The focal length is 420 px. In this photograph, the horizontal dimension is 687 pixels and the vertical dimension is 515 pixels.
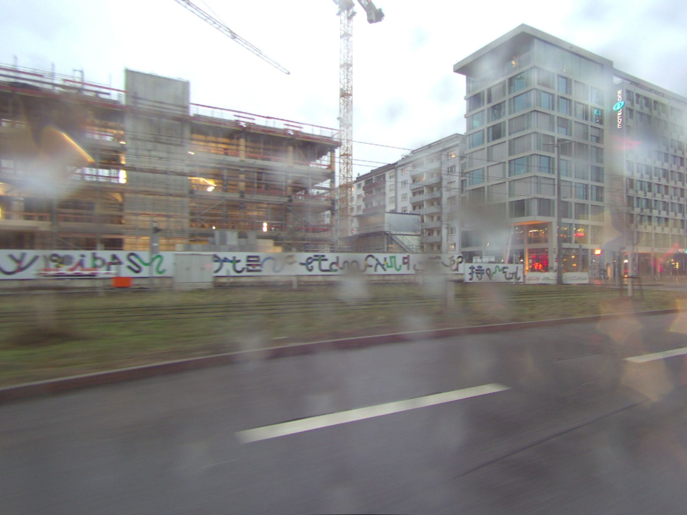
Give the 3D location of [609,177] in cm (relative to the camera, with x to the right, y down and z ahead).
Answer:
(4445, -1293, 6894)

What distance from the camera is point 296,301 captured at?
1776 cm

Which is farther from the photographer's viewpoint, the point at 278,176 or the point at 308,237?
the point at 278,176

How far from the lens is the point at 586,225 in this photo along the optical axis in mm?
66449

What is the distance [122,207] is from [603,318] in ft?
134

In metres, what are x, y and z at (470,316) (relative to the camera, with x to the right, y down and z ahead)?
(3.13, 1.40, 10.26)

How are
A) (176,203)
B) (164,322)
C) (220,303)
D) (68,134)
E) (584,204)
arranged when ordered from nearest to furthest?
1. (68,134)
2. (164,322)
3. (220,303)
4. (176,203)
5. (584,204)

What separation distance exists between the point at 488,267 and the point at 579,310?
3684cm

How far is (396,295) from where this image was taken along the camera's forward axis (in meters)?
20.5

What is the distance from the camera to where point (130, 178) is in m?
40.9

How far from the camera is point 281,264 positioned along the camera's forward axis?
39.2 meters

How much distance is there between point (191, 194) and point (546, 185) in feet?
163

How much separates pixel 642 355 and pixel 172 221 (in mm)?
42327

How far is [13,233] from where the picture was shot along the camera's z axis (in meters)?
43.6

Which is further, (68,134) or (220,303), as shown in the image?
(220,303)

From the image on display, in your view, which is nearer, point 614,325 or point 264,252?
point 614,325

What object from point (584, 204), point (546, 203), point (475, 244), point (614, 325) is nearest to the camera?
point (614, 325)

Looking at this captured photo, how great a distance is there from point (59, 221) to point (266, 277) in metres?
18.5

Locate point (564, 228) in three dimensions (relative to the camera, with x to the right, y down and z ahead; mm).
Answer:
(34400, -4377, 64338)

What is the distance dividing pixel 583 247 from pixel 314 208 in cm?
4453

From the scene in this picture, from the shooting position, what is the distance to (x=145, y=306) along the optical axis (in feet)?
51.6

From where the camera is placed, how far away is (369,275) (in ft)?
138

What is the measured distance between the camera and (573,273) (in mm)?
36796
